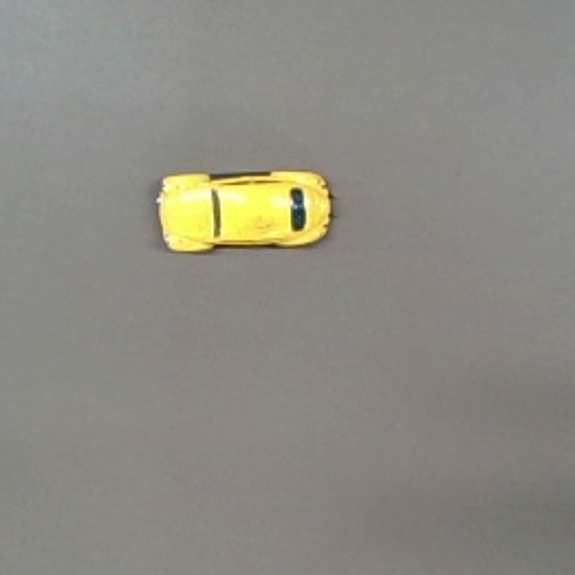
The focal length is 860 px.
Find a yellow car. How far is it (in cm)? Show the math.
Location: (239, 205)
Endpoints: (159, 212), (331, 207)
Size in pixels = sqrt((331 - 159)**2 + (212 - 207)**2) = 172 px
True size ~ 10.7 cm
Distance from the camera = focal length * true size / size in pixels = 860 * 10.7 / 172 = 53.5 cm
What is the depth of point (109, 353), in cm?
57.2
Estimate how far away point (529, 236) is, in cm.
55.9
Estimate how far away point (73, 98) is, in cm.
54.0
